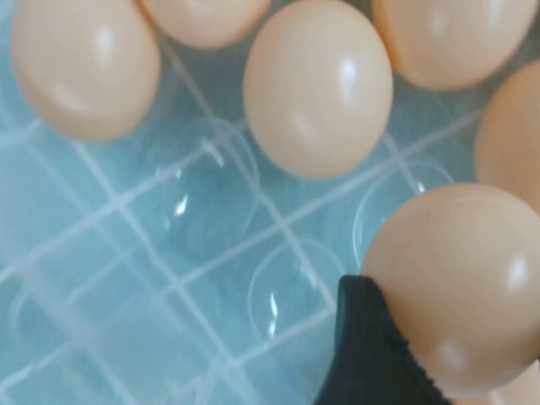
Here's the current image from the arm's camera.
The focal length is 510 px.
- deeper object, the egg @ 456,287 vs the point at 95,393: point at 95,393
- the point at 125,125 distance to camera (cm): 16
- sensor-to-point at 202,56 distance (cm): 18
